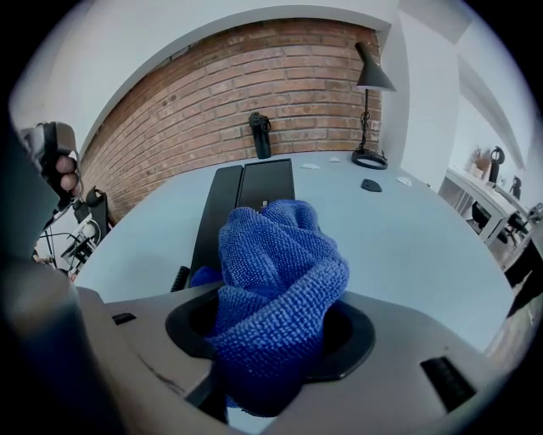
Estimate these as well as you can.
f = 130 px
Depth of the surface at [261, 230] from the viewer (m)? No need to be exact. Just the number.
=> 0.08
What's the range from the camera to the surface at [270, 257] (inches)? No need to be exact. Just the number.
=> 3
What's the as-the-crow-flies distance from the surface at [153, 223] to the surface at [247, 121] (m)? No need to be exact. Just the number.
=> 0.59
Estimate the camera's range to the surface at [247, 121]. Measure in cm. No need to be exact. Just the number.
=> 54
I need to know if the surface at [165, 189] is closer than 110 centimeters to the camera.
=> yes
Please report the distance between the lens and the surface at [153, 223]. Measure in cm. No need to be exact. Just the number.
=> 30
